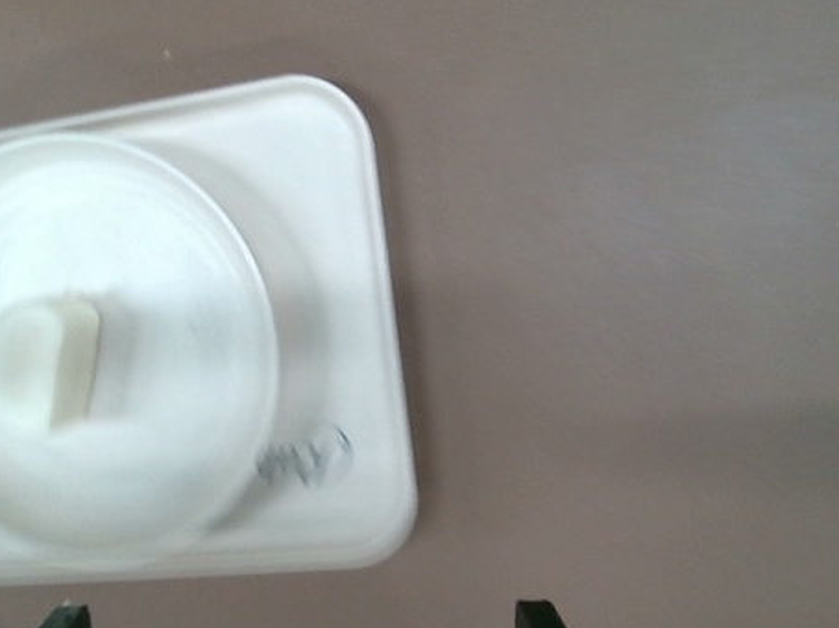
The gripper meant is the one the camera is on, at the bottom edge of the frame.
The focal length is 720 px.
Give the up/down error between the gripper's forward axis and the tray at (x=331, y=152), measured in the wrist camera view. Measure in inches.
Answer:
5.1 up
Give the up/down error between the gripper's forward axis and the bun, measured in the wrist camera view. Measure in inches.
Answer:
1.6 up
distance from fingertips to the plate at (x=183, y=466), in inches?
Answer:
7.9
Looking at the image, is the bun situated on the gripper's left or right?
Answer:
left
